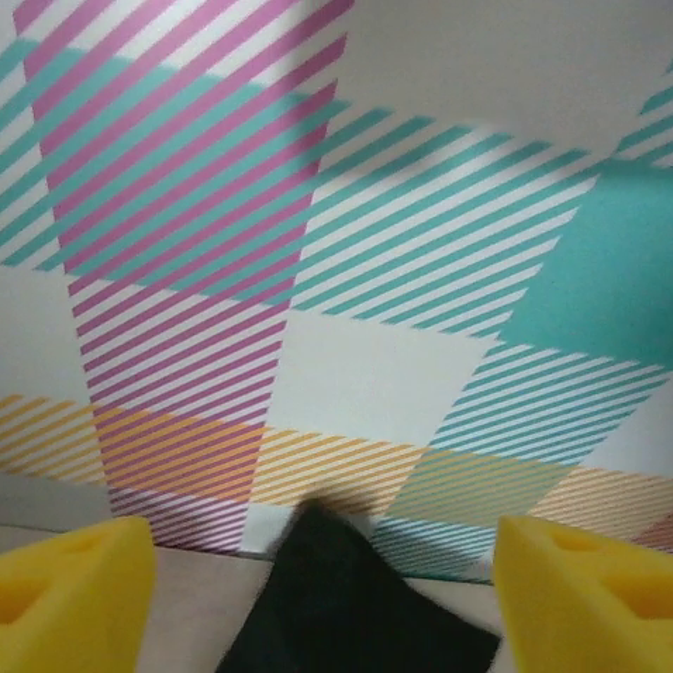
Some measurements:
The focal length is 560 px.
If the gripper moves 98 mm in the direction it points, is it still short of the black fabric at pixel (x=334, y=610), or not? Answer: yes
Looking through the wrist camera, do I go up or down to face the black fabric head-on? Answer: Down, in the camera frame.
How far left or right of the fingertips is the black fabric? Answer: Should be 10 mm right.
